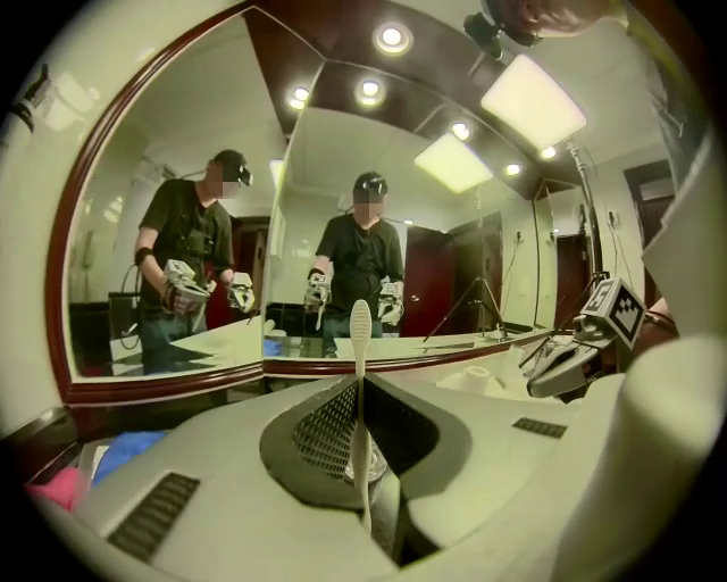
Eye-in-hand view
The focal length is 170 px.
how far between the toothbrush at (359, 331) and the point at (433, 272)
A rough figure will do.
roughly 2.14 m

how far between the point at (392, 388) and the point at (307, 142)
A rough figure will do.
roughly 1.61 m

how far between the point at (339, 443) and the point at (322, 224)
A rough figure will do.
roughly 1.92 m

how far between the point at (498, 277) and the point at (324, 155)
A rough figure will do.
roughly 1.97 m

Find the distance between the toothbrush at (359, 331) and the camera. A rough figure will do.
roughly 0.12 m

